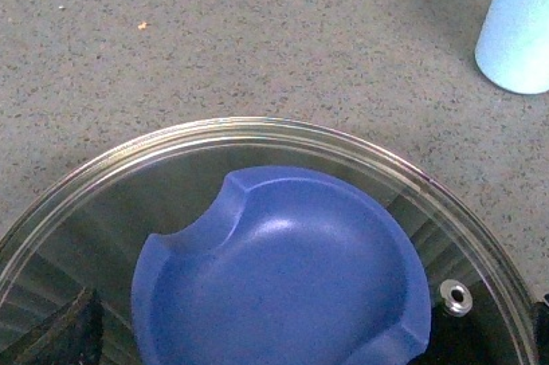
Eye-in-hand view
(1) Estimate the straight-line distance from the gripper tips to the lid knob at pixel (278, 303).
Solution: 8mm.
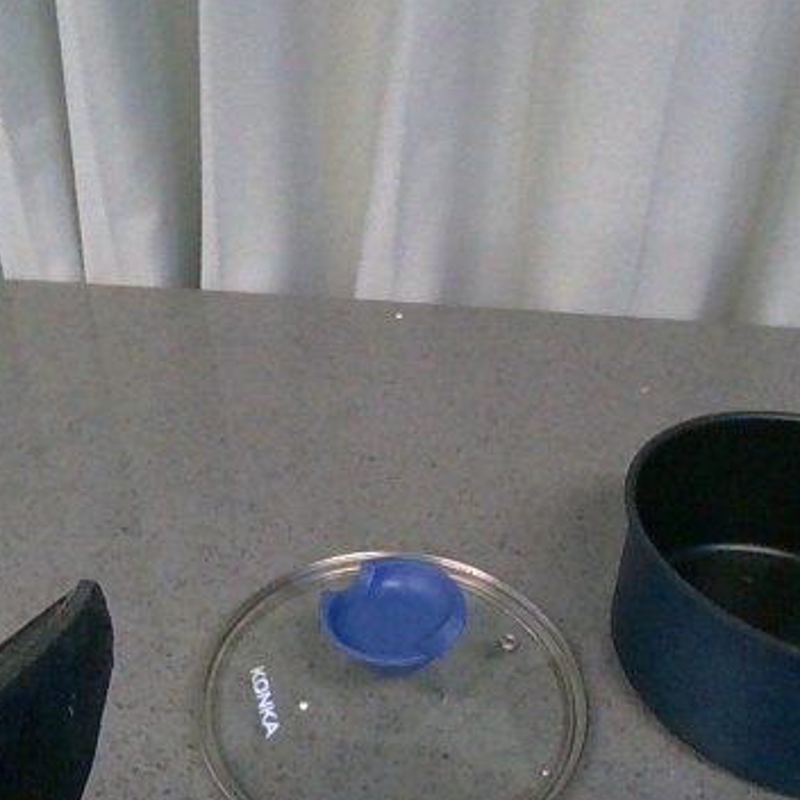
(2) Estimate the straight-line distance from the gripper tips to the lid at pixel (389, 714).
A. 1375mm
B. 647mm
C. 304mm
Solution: C
